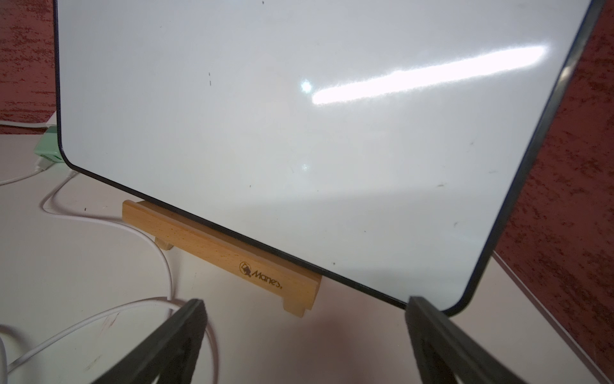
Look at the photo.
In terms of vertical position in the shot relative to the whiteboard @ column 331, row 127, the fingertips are further down.
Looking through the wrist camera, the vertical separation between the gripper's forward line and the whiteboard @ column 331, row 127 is 0.056m up.
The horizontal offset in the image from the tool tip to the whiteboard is 0.019m to the right.
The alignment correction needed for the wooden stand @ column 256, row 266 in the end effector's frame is 0.036m to the left and 0.035m down.
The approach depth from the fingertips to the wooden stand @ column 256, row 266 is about 0.060m.
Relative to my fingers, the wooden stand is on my left.
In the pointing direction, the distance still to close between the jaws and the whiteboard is 0.092m.
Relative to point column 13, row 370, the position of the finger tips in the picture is higher.
